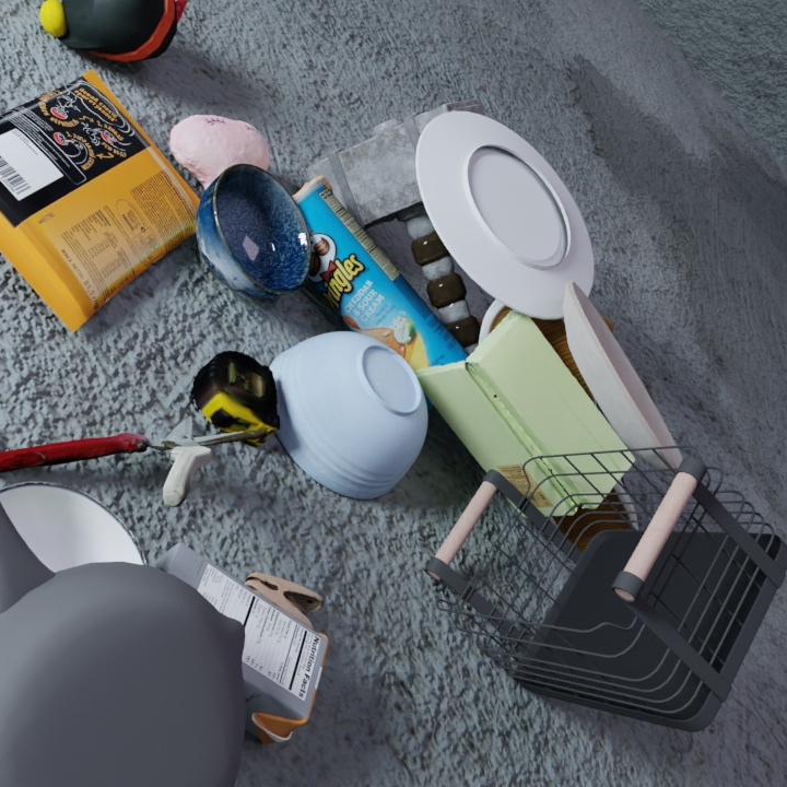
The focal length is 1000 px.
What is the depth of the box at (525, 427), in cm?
87.9
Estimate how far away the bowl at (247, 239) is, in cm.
84.6
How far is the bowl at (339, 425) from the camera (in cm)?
83.8
